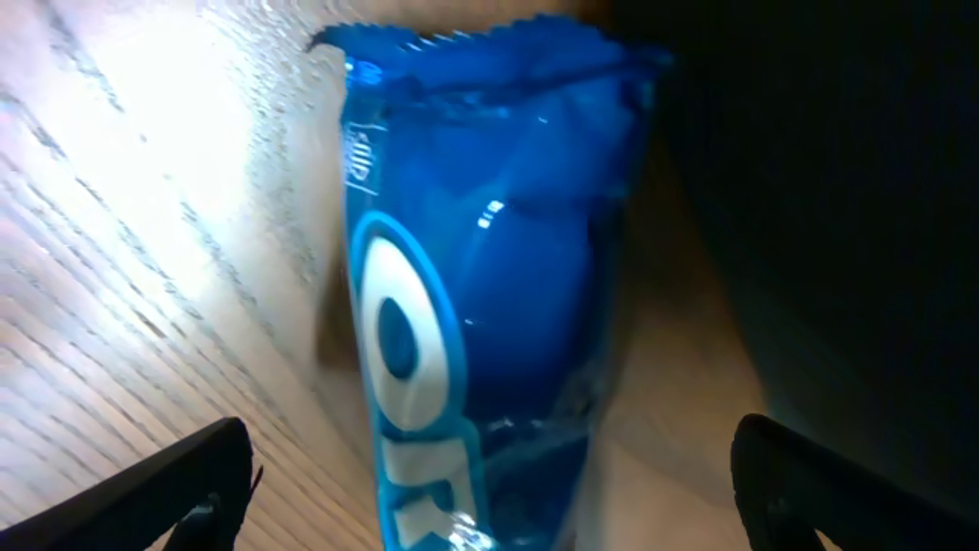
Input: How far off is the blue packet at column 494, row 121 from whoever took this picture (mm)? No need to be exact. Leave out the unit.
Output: 63
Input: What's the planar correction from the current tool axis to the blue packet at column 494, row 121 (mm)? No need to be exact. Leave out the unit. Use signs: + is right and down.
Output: 1, -62
